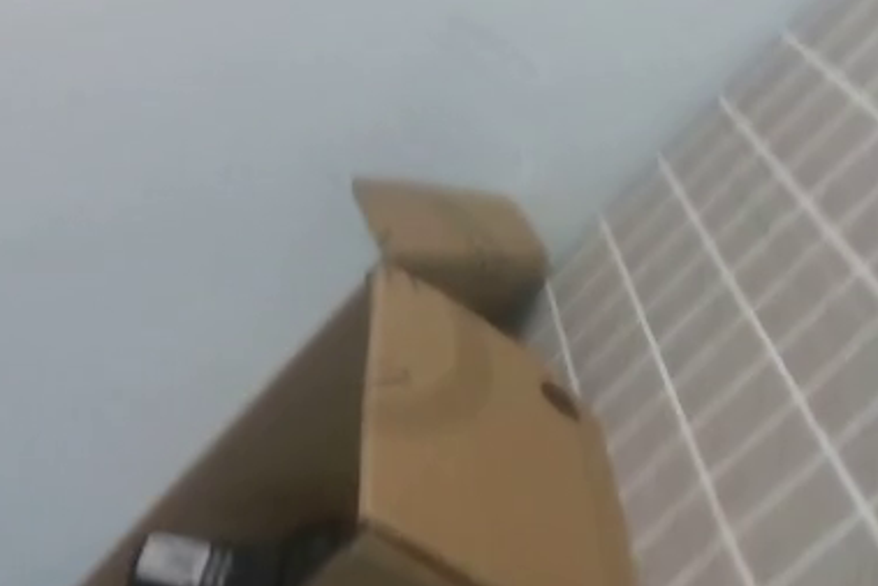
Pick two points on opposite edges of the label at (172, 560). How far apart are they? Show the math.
Physical span ≈ 2.9 cm
Edge pixels: (141, 553), (206, 568)
Span in the image = √((206 - 141)² + (568 - 553)²) = 67 px
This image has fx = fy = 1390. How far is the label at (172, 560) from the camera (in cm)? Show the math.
Depth = focal length · physical span / span in the image = 1390 · 2.9 / 67 = 60.2 cm
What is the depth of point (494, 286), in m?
0.728
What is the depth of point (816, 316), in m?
0.541
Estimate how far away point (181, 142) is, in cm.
77.1
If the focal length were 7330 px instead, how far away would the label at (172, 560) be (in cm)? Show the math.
Depth = focal length · physical span / span in the image = 7330 · 2.9 / 67 = 317.3 cm
